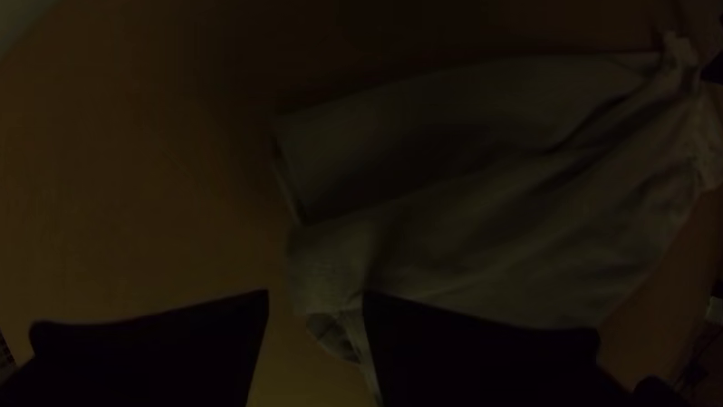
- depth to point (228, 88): 14.1 cm
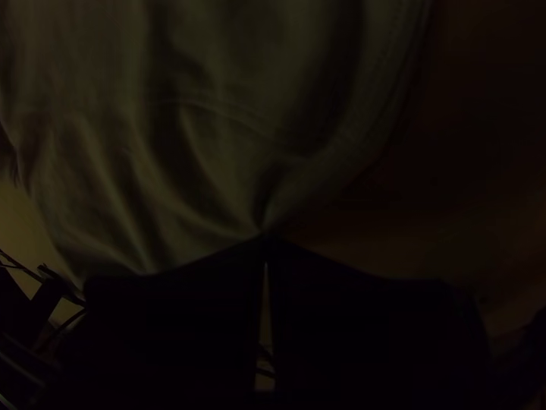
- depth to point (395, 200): 9.6 cm
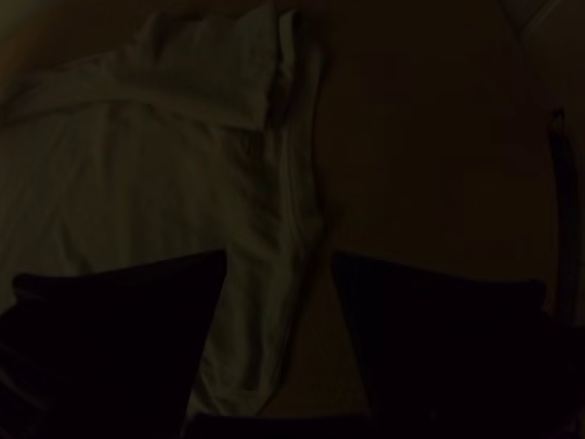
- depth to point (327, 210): 23.1 cm
